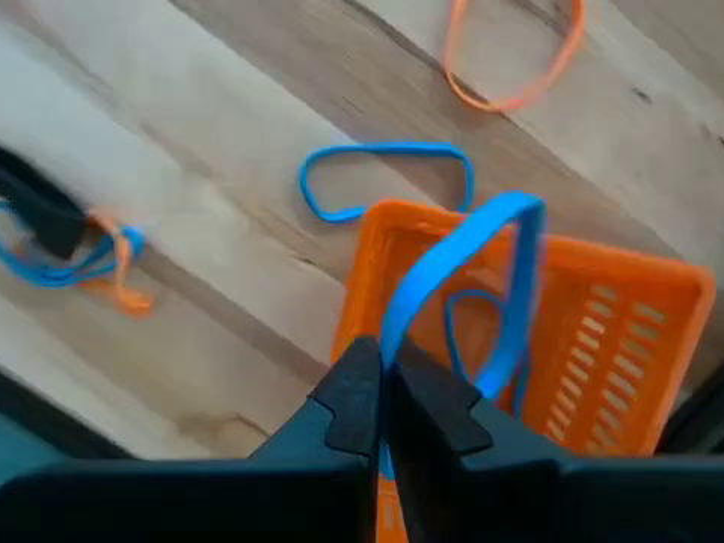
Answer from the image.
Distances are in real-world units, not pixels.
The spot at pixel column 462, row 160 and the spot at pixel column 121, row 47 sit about 146 mm from each other.
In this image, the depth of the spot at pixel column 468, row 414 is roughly 69 mm.
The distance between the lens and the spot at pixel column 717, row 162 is 202 mm.
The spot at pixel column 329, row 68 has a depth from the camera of 195 mm.
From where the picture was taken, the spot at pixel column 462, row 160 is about 202 mm away.
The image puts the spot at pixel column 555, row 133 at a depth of 200 mm.
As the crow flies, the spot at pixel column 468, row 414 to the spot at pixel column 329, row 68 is 163 mm.
